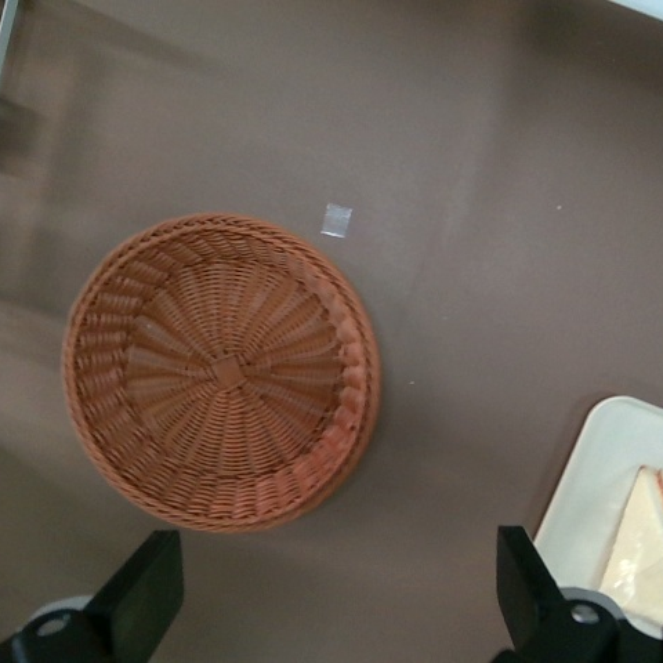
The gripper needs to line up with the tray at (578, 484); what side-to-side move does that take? Right 21.7cm.
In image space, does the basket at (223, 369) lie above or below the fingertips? Above.
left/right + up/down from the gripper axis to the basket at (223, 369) Left 13.7cm, then down 3.8cm.
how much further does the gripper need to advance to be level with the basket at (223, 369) Approx. 36.6cm.
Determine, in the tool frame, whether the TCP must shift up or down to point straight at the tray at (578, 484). Down.
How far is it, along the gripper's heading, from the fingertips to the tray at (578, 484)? Approx. 35.0cm.
